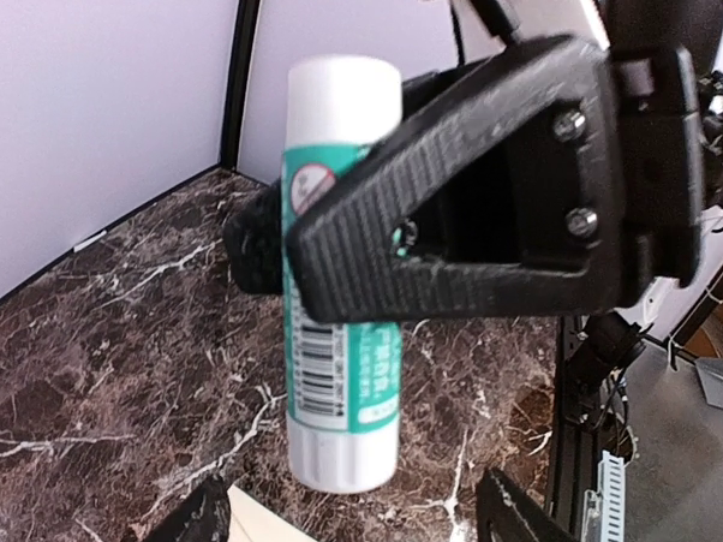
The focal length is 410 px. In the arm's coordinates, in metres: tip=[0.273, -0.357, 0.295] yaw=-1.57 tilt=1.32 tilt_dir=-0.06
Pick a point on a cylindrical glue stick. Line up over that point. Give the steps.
Cylindrical glue stick: at (344, 367)
Going straight down, the gripper lands at: (355, 494)
Offset right in the image ≈ -0.012 m
Offset up in the image ≈ 0.006 m
Image right, in the arm's axes = (cos(yaw), sin(yaw)) = (cos(-1.57), sin(-1.57)) = (0.001, -1.000)
Image up, in the arm's axes = (-sin(yaw), cos(yaw)) = (1.000, 0.001)
Move = offset right × image right + offset up × image up = -0.012 × (0.001, -1.000) + 0.006 × (1.000, 0.001) = (0.006, 0.012) m
Goal = tip + move = (0.273, -0.357) + (0.006, 0.012) = (0.279, -0.345) m
Distance to move = √(0.006² + 0.012²) = 0.013 m
Lined up already (within 0.02 m)? 0.013 < 0.02, so yes
